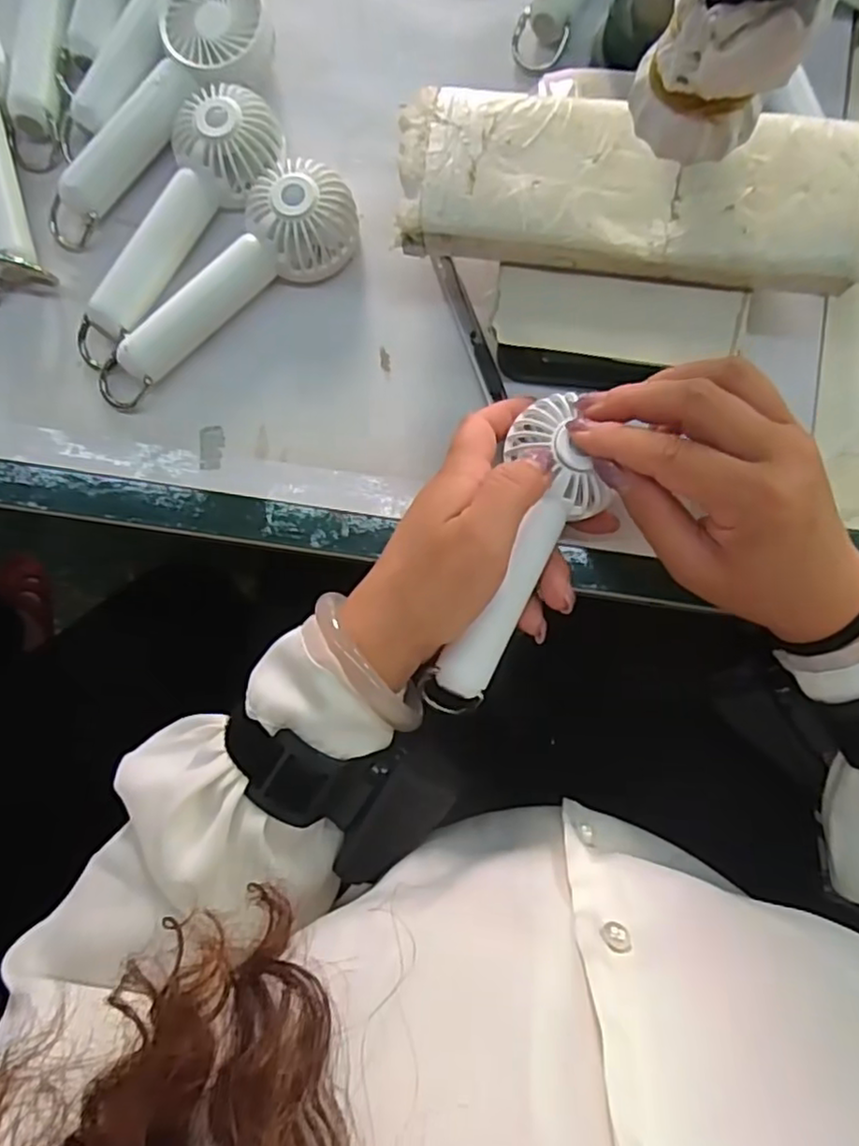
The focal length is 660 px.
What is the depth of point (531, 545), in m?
0.289
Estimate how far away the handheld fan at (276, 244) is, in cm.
34.7
